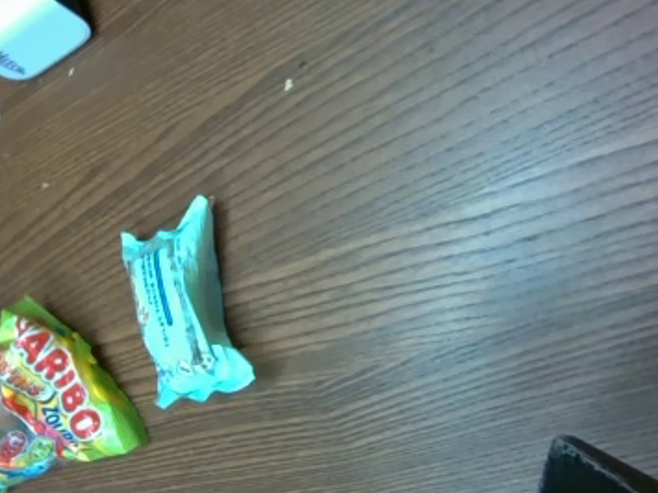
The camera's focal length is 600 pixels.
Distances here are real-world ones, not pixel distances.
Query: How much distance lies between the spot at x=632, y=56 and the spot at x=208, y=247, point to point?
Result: 24.7 centimeters
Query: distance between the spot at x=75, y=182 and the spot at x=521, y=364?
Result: 33.1 centimeters
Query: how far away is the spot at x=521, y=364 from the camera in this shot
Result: 32.5 centimeters
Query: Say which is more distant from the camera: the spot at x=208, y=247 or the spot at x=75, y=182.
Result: the spot at x=75, y=182
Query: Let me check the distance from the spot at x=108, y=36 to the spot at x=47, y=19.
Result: 4.5 centimeters
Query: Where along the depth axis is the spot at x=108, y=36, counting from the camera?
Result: 42.9 centimeters
